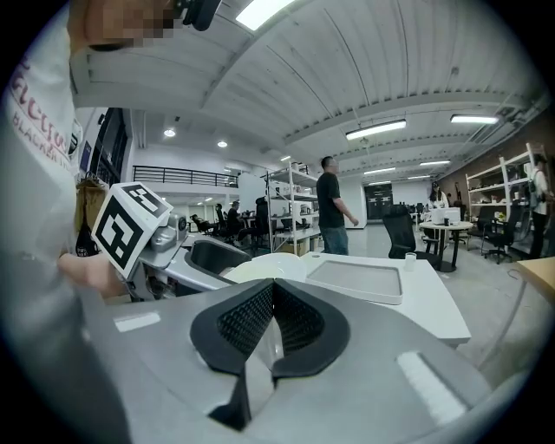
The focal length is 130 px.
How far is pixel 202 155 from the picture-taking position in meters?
6.044

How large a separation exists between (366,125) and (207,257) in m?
3.303

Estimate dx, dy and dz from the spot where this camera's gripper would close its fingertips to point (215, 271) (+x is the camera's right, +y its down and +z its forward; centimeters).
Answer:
(-9.3, 3.1, 8.1)

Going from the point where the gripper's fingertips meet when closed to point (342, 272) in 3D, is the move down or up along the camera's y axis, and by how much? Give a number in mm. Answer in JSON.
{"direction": "down", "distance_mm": 186}

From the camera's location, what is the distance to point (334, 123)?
193.6 cm

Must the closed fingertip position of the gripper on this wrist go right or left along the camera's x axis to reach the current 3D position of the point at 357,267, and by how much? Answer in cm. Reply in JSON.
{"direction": "right", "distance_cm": 38.2}

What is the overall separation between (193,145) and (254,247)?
19.858ft

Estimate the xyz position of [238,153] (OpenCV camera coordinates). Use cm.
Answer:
(-217.5, -356.1, 649.3)

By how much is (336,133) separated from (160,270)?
3.406 m

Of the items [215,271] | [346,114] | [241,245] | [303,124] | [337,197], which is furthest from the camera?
[241,245]

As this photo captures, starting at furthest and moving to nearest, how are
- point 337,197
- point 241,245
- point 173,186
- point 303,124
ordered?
point 173,186 > point 241,245 > point 303,124 > point 337,197

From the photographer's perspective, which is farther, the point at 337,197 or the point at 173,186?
the point at 173,186

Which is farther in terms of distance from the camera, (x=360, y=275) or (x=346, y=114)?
(x=346, y=114)

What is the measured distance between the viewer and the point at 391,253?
127.2cm

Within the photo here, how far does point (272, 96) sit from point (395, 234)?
8.303 ft

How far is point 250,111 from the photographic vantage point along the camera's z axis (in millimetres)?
1789

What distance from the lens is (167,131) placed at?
3914 mm

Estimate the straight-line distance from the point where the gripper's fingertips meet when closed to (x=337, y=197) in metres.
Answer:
1.395

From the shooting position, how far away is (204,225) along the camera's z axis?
4.915 m

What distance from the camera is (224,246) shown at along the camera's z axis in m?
0.188

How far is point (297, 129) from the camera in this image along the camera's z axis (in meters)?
2.409

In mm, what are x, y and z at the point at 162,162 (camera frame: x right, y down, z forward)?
(-5481, -2666, 4722)

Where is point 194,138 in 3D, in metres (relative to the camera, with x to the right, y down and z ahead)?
(-3.932, -3.792, 4.977)

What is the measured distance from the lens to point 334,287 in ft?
1.345

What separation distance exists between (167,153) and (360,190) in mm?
9033

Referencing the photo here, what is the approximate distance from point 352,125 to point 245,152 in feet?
19.237
